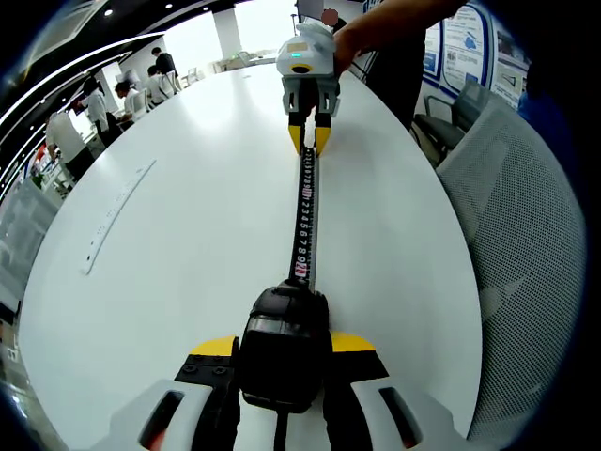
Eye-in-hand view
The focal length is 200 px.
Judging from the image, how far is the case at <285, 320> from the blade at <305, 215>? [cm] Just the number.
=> 15.2
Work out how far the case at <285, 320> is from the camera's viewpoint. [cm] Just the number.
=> 8.8
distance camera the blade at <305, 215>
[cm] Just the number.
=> 22.5
